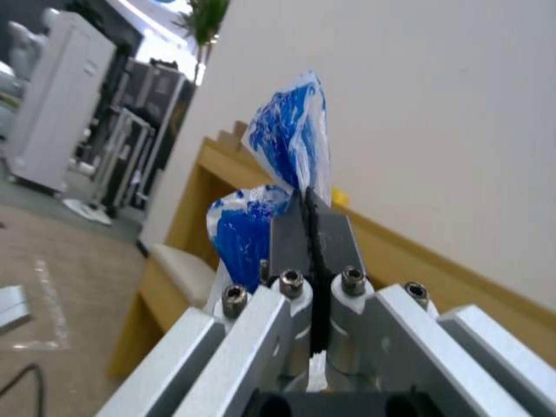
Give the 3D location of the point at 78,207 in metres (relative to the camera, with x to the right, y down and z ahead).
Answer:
(-1.692, -0.001, 2.366)

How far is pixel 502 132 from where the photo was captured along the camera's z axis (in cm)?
101.4

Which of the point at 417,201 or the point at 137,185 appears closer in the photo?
the point at 417,201

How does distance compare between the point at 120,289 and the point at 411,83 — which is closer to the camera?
the point at 411,83

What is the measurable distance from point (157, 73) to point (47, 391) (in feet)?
9.917

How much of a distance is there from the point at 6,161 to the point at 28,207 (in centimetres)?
59.6

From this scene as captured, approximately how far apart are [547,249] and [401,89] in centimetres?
70.4

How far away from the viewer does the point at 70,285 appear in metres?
1.409

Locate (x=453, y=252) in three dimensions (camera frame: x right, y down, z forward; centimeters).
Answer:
(63.6, 12.1, 101.4)

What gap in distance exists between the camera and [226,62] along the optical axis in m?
2.118

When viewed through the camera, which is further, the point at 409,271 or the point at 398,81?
the point at 398,81

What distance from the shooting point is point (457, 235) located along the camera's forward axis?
1022 millimetres

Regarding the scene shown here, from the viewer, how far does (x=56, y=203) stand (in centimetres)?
227.3

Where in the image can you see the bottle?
(278, 174)

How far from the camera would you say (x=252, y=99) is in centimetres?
184.8

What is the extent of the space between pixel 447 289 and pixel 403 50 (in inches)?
38.81

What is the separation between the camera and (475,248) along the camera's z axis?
98.3cm

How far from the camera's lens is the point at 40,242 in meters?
1.614
